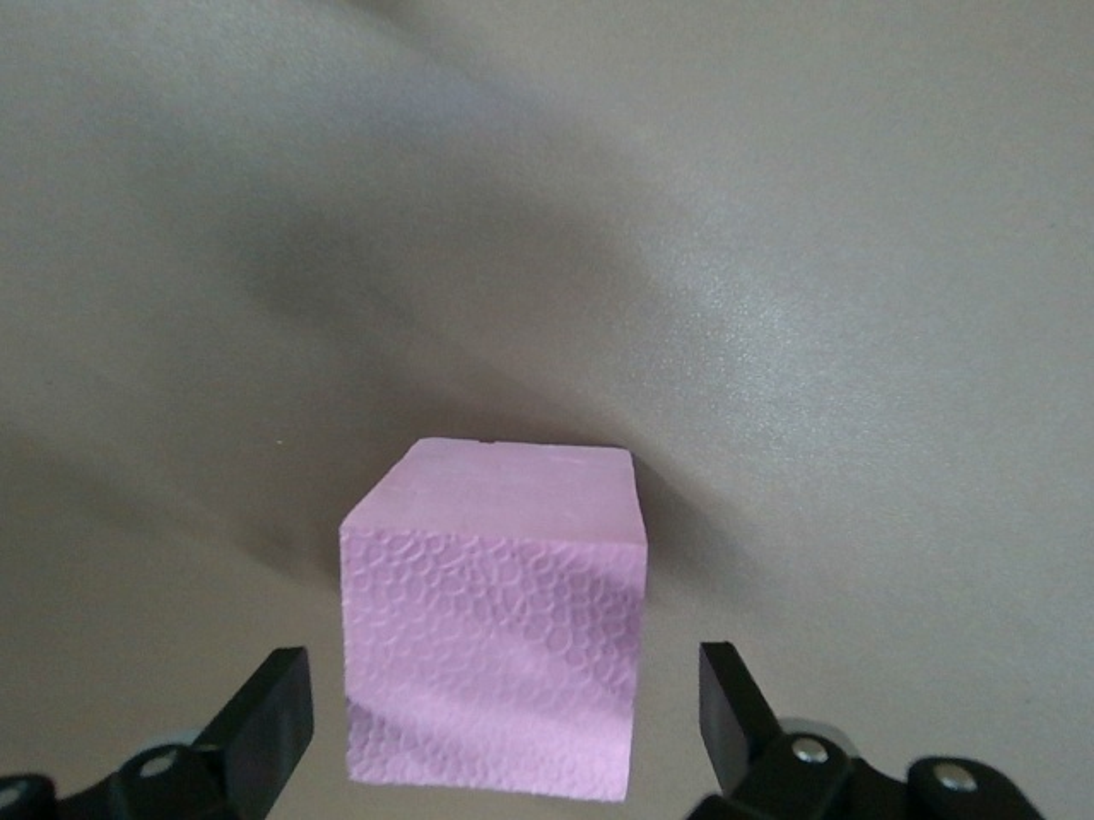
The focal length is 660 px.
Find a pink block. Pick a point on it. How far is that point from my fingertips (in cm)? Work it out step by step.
Where the fingertips would meet: pixel (507, 653), depth ≈ 16.4 cm
Pink block: pixel (496, 556), depth ≈ 12.5 cm
Ahead = object depth - fingertip depth = 12.5 - 16.4 = -3.9 cm
Right of the fingertips ≈ 0.1 cm
Down from the fingertips ≈ -3.3 cm
Total distance = √(ahead² + right² + down²) = √((-3.9)² + 0.1² + (-3.3)²) = 5.1 cm
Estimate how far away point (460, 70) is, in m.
0.166
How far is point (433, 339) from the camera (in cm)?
18.0
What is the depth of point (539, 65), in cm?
16.5
